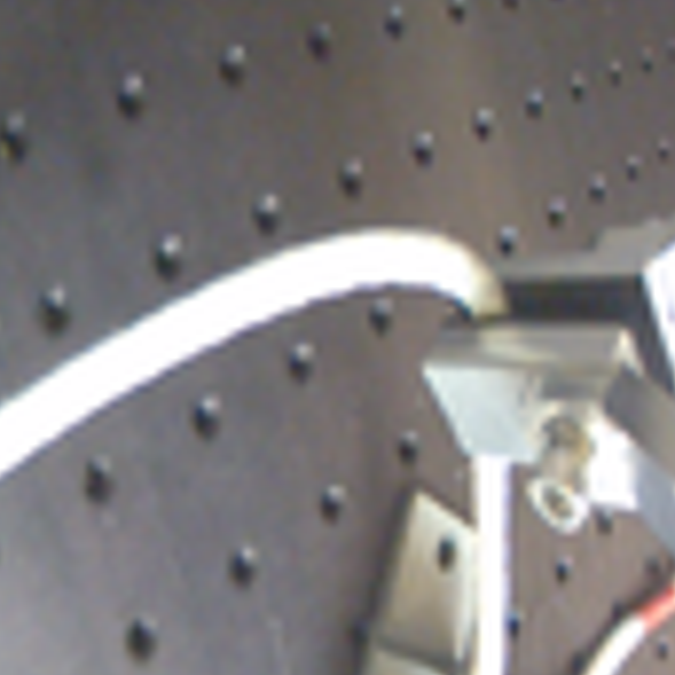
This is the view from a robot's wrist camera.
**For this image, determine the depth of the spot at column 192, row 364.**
16.2 centimeters

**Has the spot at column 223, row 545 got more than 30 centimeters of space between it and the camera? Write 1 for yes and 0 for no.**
0

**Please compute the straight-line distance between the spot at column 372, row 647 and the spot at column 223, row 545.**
4.3 centimeters

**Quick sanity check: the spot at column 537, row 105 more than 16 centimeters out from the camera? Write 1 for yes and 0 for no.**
1

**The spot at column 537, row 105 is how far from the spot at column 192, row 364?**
12.9 centimeters

